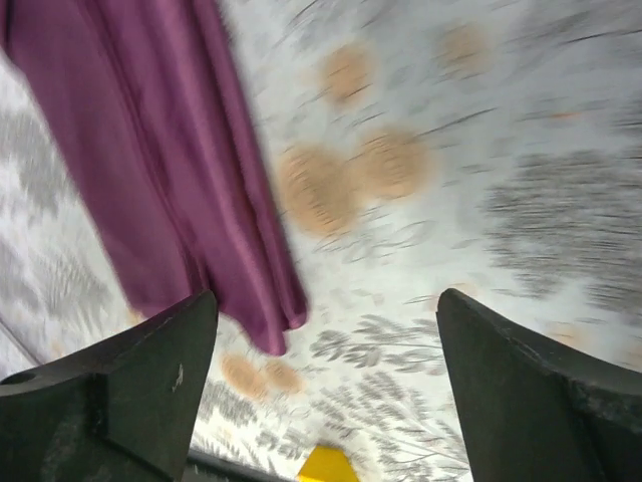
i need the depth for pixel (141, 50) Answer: It's about 21.3 cm away.
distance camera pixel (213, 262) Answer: Its depth is about 26.2 cm.
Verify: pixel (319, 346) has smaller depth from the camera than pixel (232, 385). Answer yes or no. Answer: Yes.
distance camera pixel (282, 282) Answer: Somewhere near 23.5 cm.
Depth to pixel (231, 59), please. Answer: Depth: 19.3 cm.
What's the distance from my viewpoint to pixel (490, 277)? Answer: The depth is 17.5 cm.
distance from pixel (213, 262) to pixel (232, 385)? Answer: Roughly 11.6 cm.
